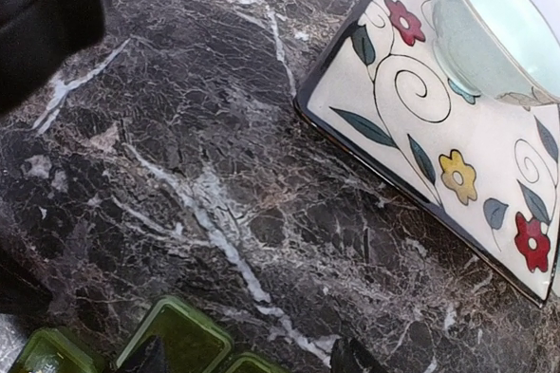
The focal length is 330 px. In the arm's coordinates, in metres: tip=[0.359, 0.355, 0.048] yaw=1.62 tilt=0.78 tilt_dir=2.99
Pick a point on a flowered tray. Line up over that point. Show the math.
Flowered tray: at (476, 158)
Going straight down, the gripper lands at: (236, 339)
Offset right in the image ≈ 0.146 m
Offset up in the image ≈ 0.089 m
Image right, in the arm's axes = (cos(yaw), sin(yaw)) = (cos(1.62), sin(1.62)) = (-0.049, 0.999)
Image up, in the arm's axes = (-sin(yaw), cos(yaw)) = (-0.999, -0.049)
Move = offset right × image right + offset up × image up = 0.146 × (-0.049, 0.999) + 0.089 × (-0.999, -0.049) = (-0.096, 0.141) m
New position = tip + move = (0.359, 0.355) + (-0.096, 0.141) = (0.263, 0.496) m
Length of the move = √((-0.096)² + 0.141²) = 0.171 m
Lined up already (within 0.02 m)? 0.171 ≥ 0.02, so no
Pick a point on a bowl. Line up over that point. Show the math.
Bowl: at (497, 47)
Going straight down, the gripper lands at: (236, 339)
Offset right in the image ≈ 0.115 m
Offset up in the image ≈ 0.120 m
Image right, in the arm's axes = (cos(yaw), sin(yaw)) = (cos(1.62), sin(1.62)) = (-0.049, 0.999)
Image up, in the arm's axes = (-sin(yaw), cos(yaw)) = (-0.999, -0.049)
Move = offset right × image right + offset up × image up = 0.115 × (-0.049, 0.999) + 0.120 × (-0.999, -0.049) = (-0.126, 0.109) m
New position = tip + move = (0.359, 0.355) + (-0.126, 0.109) = (0.233, 0.464) m
Length of the move = √((-0.126)² + 0.109²) = 0.167 m
Lined up already (within 0.02 m)? 0.167 ≥ 0.02, so no
